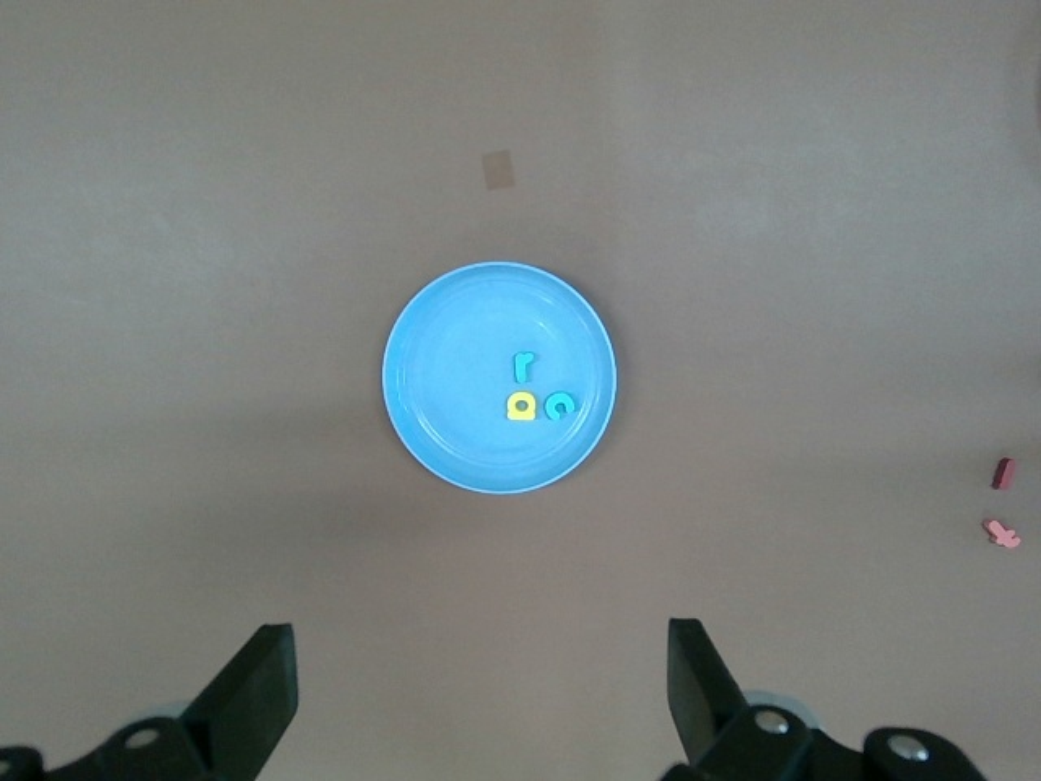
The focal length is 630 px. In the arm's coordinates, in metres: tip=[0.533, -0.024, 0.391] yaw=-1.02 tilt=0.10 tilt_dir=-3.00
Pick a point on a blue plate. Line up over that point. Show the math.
Blue plate: pixel (500, 375)
Where the gripper would land: (531, 388)
Gap right in the picture: about -0.027 m
Gap up in the picture: about 0.011 m
Picture right, in the arm's axes = (cos(yaw), sin(yaw)) = (cos(-1.02), sin(-1.02)) = (0.523, -0.852)
Picture up, in the arm's axes = (-sin(yaw), cos(yaw)) = (0.852, 0.523)
Move = gap right * picture right + gap up * picture up = -0.027 * (0.523, -0.852) + 0.011 * (0.852, 0.523) = (-0.005, 0.029) m
Goal = tip + move = (0.533, -0.024) + (-0.005, 0.029) = (0.528, 0.005) m
Distance to move = sqrt((-0.005)^2 + 0.029^2) = 0.029 m
Already lined up (within 0.02 m)? 0.029 >= 0.02, so no
